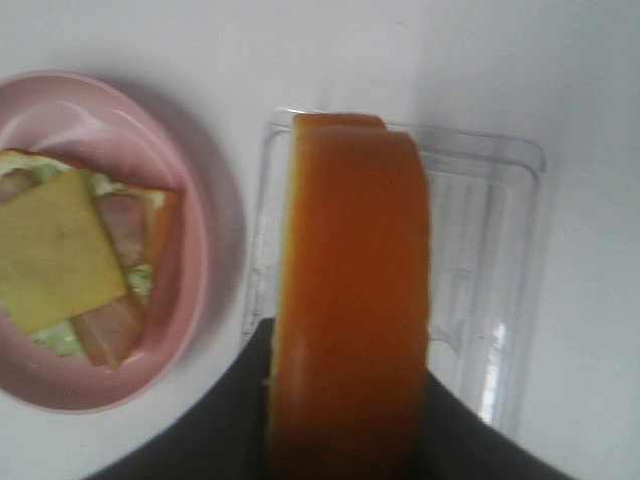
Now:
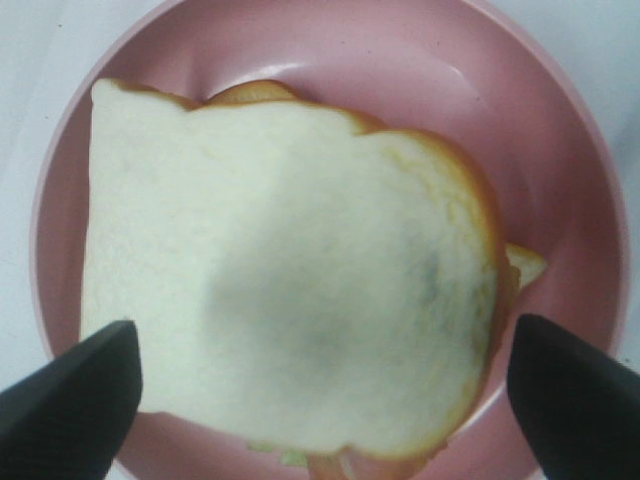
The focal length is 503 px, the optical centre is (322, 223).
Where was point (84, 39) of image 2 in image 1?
out of view
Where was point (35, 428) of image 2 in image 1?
on the gripper
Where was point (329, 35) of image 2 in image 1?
[44, 114]
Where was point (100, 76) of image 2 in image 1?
out of view
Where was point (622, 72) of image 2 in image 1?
[193, 84]
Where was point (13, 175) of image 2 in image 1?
out of view
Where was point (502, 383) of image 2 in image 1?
on the gripper
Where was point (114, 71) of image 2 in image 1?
out of view
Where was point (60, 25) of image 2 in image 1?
out of view
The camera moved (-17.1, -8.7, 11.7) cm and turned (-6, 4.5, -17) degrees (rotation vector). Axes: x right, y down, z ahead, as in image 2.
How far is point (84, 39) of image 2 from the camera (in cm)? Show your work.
Same point in image 1: out of view, so can't triangulate
Depth: about 20.6 cm
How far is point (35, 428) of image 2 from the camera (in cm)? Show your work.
Same point in image 1: it moves with the camera, so can't triangulate
Depth: about 7.7 cm
